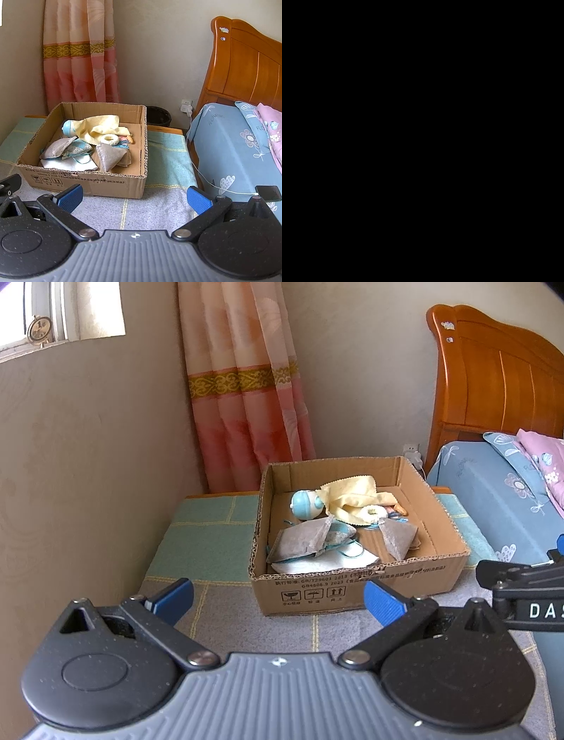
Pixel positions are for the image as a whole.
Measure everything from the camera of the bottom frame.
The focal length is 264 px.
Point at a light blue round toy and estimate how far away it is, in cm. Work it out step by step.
Location: (305, 504)
Opposite edges: (291, 511), (319, 497)
Size in the image = sqrt((319 - 291)^2 + (511 - 497)^2) = 31 px
Actual size ≈ 4.6 cm
Depth = focal length * actual size / size in the image = 264 * 4.6 / 31 = 39.2 cm
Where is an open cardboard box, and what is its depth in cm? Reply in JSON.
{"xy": [356, 588], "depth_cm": 26.7}
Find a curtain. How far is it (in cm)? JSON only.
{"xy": [243, 388], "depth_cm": 62.0}
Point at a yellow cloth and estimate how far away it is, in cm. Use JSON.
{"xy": [352, 501], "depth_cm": 40.2}
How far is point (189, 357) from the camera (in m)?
0.565
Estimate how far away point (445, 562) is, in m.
0.244
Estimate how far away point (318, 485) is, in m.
0.469
